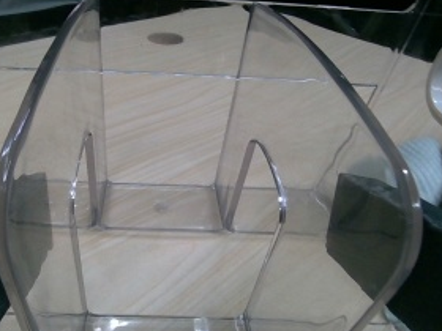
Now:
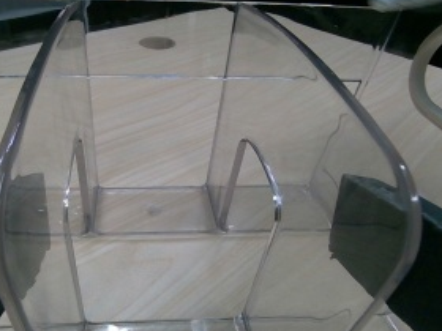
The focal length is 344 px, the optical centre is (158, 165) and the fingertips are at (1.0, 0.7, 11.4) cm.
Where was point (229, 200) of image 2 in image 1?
[236, 201]
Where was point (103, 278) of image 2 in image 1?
[107, 271]
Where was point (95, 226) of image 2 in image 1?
[102, 220]
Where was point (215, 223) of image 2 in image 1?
[221, 222]
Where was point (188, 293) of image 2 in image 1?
[192, 291]
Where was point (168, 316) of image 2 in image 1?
[170, 312]
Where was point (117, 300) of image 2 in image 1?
[120, 294]
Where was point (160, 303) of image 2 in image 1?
[163, 299]
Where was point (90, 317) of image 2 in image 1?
[93, 309]
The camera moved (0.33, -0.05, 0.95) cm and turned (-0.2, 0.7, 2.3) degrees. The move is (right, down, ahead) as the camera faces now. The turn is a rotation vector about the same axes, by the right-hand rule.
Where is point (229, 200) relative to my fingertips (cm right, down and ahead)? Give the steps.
Same point in image 1: (236, 201)
Lens distortion: small
With the camera's turn undone = (236, 201) rotated by (0.2, -0.7, -2.3) degrees = (233, 197)
Disparity in x = 233 − 229 = 4 px, too small to triangulate
Depth by eye ≈ 21.7 cm
Right of the camera = (x − centre x) × depth / focal length = (229 − 158) × 21.7 / 344 = 4.5 cm
Down from the camera = (y − centre y) × depth / focal length = (200 − 165) × 21.7 / 344 = 2.2 cm
Offset = (right, down, depth) − fingertips = (4.5, 2.2, 21.7) − (1.0, 0.7, 11.4) = (3.5, 1.5, 10.3) cm
Would closing now pinch that exact spot? no
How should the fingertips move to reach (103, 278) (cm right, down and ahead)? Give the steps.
Same point in image 1: (107, 271)
Lens distortion: small
With the camera's turn undone = (107, 271) rotated by (0.2, -0.7, -2.3) degrees = (107, 272)
Disparity in y = 272 − 278 = -6 px, too small to triangulate
Depth by eye ≈ 19.1 cm
Right of the camera = (x − centre x) × depth / focal length = (103 − 158) × 19.1 / 344 = -3.1 cm
Down from the camera = (y − centre y) × depth / focal length = (278 − 165) × 19.1 / 344 = 6.3 cm
Offset = (right, down, depth) − fingertips = (-3.1, 6.3, 19.1) − (1.0, 0.7, 11.4) = (-4.1, 5.6, 7.7) cm
Would closing now pinch that exact spot? no
